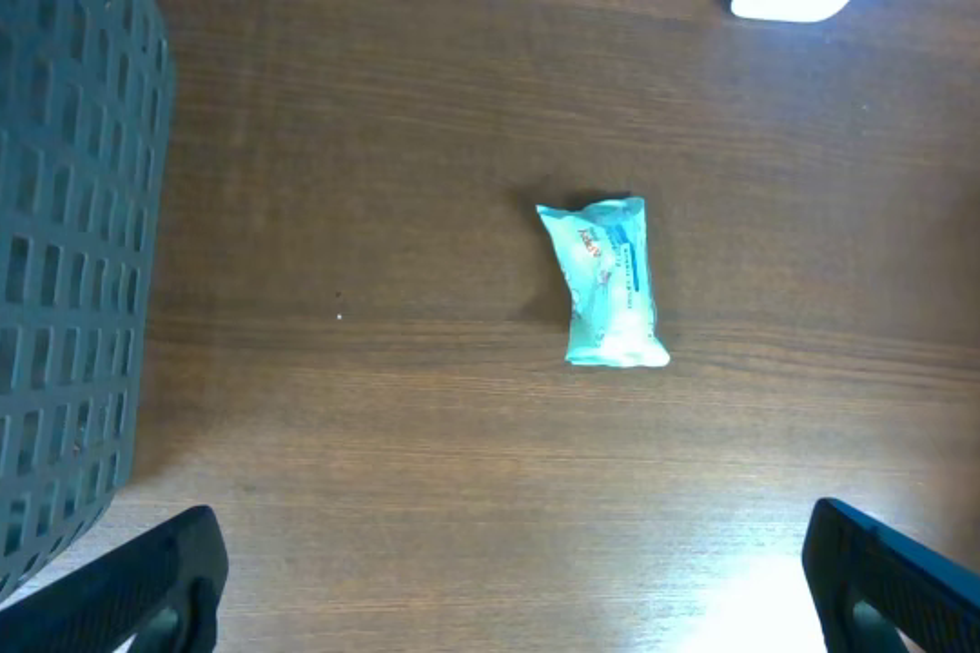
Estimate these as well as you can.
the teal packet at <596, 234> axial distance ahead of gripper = 31.6 centimetres
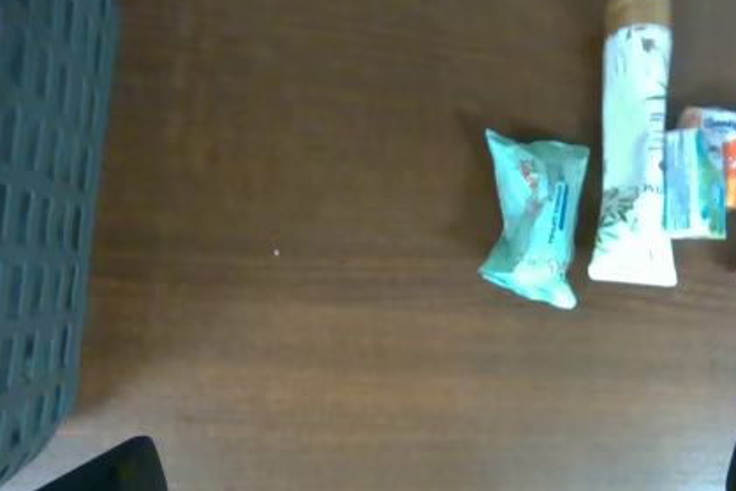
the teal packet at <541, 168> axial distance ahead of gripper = 30.8 centimetres
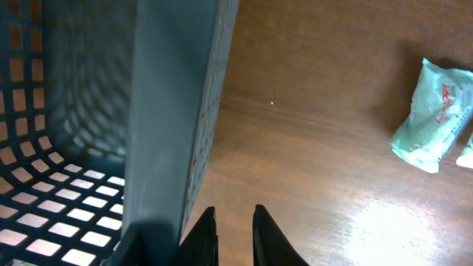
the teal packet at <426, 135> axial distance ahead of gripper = 16.0 centimetres
